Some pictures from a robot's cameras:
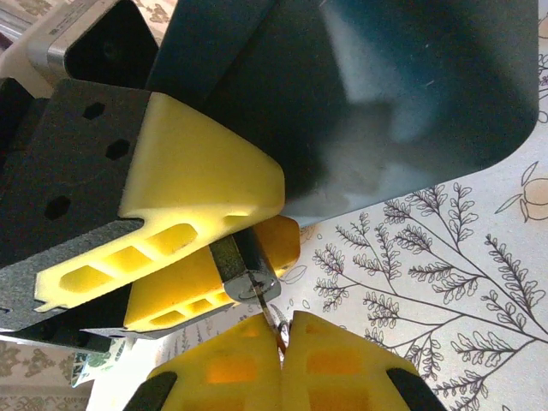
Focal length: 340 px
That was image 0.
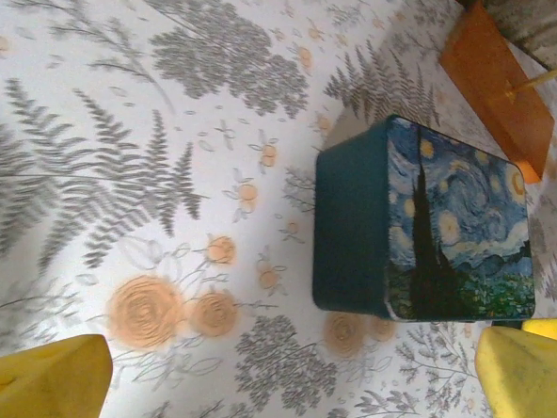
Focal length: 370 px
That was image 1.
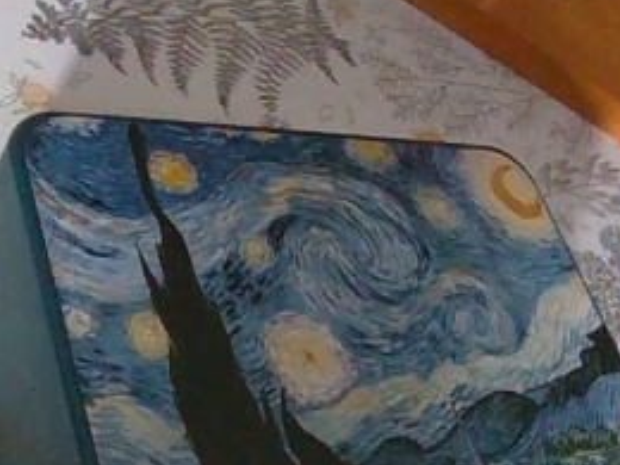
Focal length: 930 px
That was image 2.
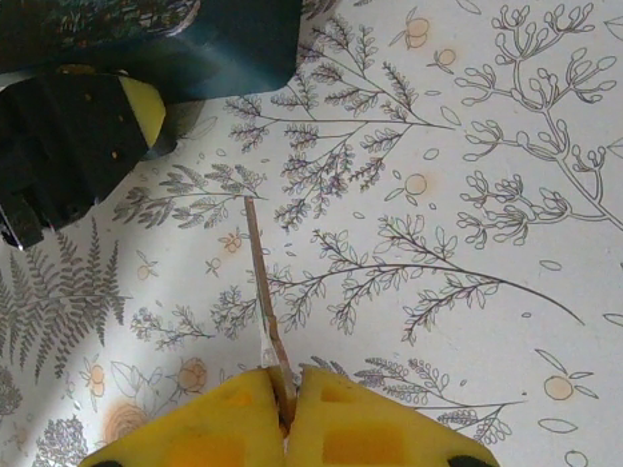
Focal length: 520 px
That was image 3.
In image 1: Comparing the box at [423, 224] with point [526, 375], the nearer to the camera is point [526, 375].
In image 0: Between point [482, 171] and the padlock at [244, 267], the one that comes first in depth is the padlock at [244, 267].
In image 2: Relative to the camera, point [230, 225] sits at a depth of 0.226 meters.
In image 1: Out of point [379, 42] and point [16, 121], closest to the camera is point [16, 121].
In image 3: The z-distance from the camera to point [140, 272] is 0.290 meters.
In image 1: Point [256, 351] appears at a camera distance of 0.237 meters.
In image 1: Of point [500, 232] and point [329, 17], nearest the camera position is point [500, 232].
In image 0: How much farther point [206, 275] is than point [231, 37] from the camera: 0.038 meters.
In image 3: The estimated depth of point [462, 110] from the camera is 0.212 meters.
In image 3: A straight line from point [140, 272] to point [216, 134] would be 0.089 meters long.
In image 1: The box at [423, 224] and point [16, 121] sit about 0.236 meters from each other.
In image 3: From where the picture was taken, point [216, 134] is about 0.274 meters away.
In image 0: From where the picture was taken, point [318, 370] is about 0.072 meters away.
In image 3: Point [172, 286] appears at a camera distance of 0.277 meters.
